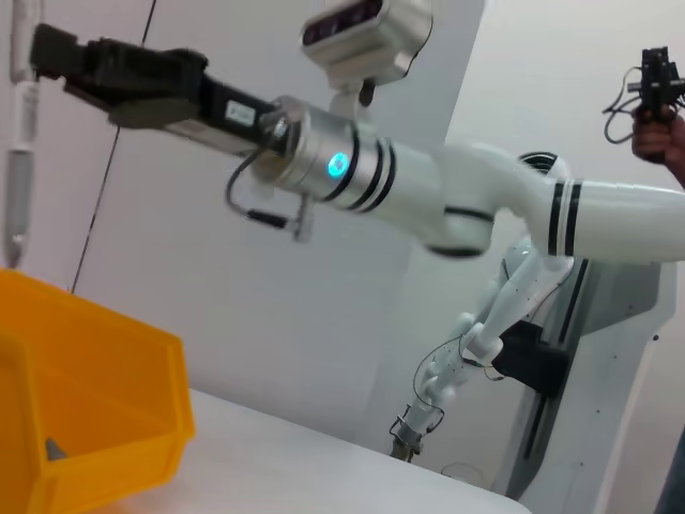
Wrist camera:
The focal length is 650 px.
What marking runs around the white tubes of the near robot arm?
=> Black bands ring the white tubes.
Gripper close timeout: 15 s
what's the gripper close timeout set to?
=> 15 s
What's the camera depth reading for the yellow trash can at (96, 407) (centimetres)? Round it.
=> About 50 centimeters.
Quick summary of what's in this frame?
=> A white robot arm with a black gripper reaches over a white surface beside an open bin, with another white arm in the background and a person's hand holding a black device at the right.
